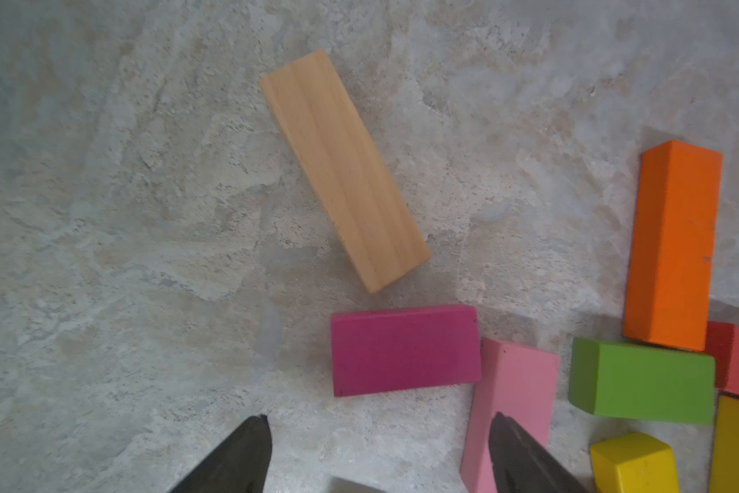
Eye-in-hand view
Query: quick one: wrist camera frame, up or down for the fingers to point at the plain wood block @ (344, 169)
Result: up
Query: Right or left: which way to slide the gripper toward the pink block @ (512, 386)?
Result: right
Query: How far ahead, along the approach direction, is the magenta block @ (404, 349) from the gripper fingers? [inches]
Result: about 0.9 inches
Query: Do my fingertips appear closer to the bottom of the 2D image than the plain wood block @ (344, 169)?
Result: yes
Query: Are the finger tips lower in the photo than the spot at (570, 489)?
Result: no
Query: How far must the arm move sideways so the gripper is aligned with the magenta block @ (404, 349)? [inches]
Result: 0.3 inches right
